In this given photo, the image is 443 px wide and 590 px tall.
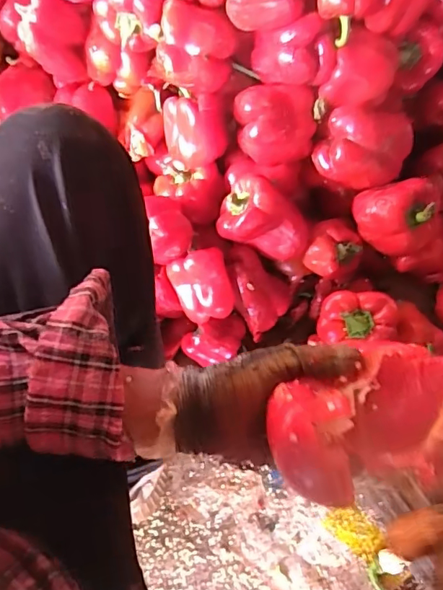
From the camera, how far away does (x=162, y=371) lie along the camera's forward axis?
343 mm

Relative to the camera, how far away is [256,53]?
25.68 inches

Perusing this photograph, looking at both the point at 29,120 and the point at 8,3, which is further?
the point at 8,3

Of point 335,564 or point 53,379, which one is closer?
point 53,379

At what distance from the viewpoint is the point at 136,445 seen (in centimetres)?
32.6

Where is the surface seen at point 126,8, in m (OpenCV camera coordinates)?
(-0.114, -0.345, 0.638)

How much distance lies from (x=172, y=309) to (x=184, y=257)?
0.08 meters

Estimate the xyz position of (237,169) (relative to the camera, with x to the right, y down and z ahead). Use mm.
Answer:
(23, -178, 731)

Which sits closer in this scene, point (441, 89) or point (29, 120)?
point (29, 120)

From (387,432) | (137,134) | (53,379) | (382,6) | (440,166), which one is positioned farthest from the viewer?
(137,134)

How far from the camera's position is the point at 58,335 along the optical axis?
11.97 inches

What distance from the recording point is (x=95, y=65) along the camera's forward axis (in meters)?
0.71

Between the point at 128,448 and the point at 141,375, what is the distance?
49 millimetres

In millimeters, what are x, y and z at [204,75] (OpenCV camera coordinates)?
(-20, -272, 647)

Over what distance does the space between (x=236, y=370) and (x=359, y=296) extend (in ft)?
1.15

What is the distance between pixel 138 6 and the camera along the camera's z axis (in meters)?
0.63

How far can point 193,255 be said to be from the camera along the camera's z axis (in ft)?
2.22

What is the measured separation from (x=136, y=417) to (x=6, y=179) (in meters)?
0.20

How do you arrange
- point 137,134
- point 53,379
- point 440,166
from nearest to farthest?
point 53,379 < point 440,166 < point 137,134

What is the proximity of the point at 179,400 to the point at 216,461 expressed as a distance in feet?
1.41

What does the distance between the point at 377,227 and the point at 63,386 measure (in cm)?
47.9

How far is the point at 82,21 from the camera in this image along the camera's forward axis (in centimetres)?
73.9

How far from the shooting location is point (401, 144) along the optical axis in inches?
25.32
